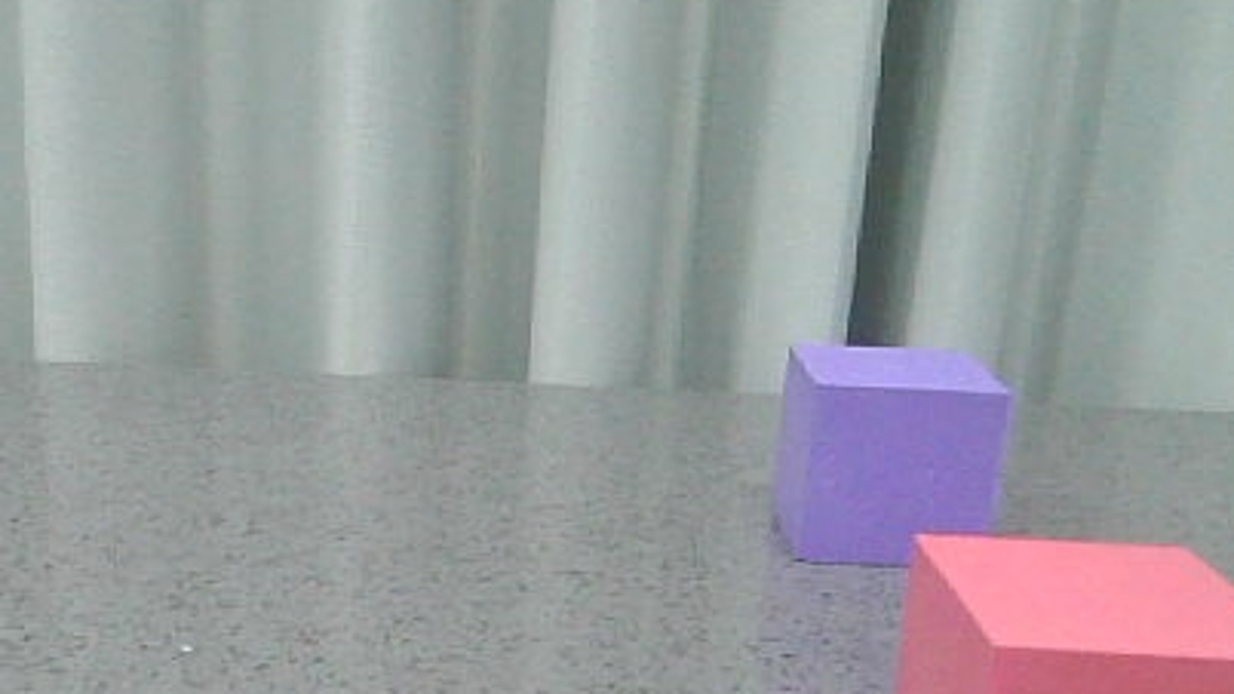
purple cube position in the image:
(894, 456)
